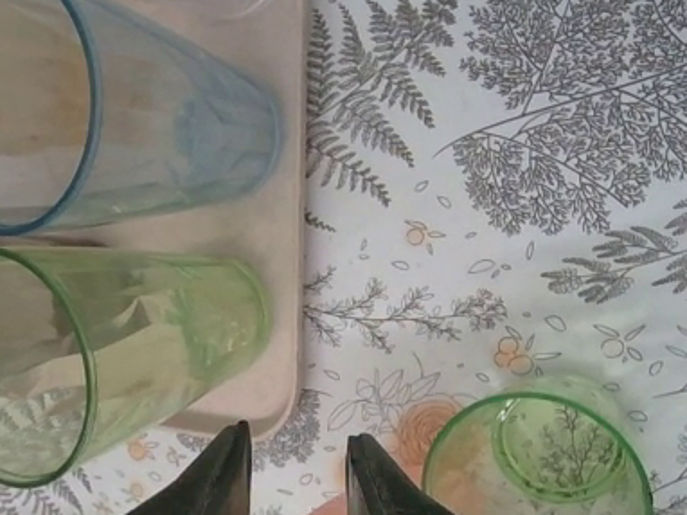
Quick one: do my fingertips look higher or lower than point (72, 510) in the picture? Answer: higher
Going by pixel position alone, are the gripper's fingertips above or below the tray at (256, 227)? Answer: below
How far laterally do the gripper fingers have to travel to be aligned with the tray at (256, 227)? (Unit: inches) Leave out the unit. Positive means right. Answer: -0.9
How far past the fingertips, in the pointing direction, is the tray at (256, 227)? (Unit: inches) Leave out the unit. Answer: 7.3
